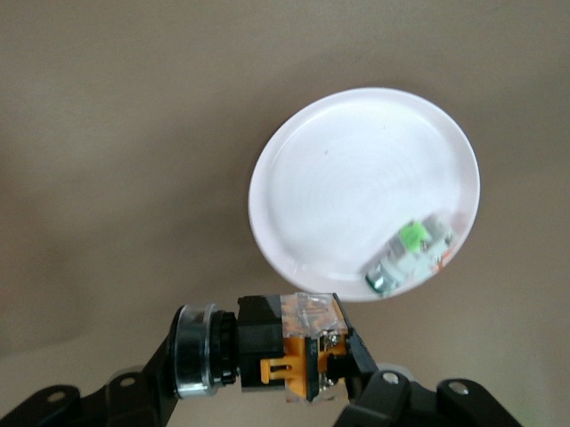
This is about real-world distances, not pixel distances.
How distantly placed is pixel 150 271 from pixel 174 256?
32 mm

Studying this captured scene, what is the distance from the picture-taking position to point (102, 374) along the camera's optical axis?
1.317ft

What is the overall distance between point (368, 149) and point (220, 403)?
1.136 ft

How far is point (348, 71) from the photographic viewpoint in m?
0.259

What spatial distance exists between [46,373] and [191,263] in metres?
0.246

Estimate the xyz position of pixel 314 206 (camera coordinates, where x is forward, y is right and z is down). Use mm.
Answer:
(302, 24, -7)

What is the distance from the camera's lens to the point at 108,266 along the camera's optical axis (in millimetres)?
338

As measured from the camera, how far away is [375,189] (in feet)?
0.965

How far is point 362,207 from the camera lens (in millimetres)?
302

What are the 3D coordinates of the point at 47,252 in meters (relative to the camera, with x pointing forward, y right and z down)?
(0.333, -0.234, 0.036)

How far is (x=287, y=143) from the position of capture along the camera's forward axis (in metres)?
0.278

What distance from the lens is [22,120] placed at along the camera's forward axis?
0.281m

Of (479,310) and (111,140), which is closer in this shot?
(111,140)

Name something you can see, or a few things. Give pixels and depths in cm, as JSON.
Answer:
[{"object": "small green-and-white component", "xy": [409, 253], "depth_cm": 28.7}, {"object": "orange switch", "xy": [267, 351], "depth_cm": 12.5}]

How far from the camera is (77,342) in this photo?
0.381 meters

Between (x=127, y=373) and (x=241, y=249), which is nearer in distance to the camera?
(x=127, y=373)

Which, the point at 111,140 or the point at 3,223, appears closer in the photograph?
the point at 111,140

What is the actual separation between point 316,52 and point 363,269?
192mm
